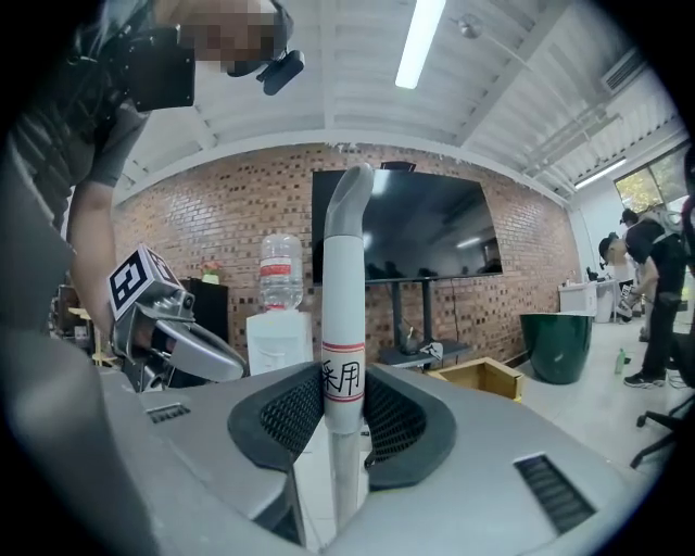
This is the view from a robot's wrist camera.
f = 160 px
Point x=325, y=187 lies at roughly 94.9 cm from the camera.
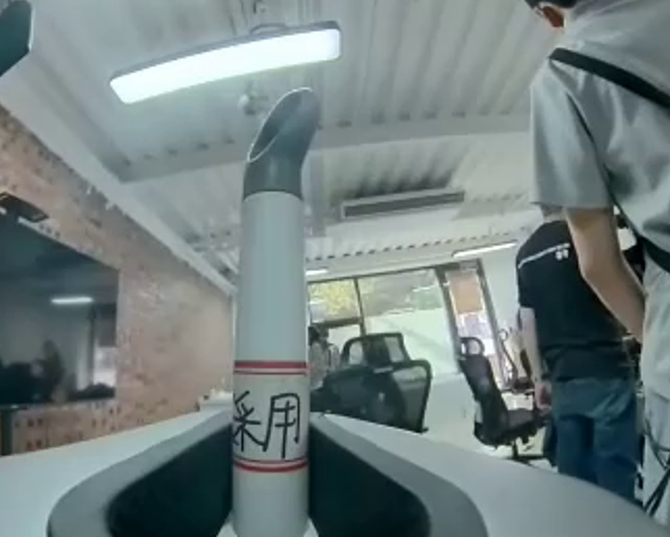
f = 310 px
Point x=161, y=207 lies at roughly 332.0 cm from the camera.
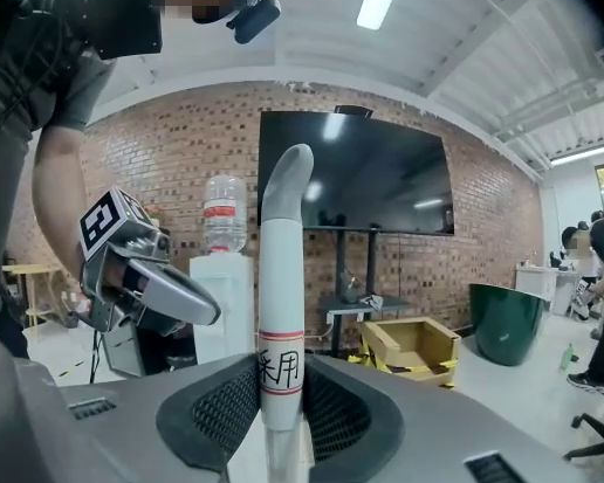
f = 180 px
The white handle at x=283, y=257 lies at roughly 9.1 cm from the camera.
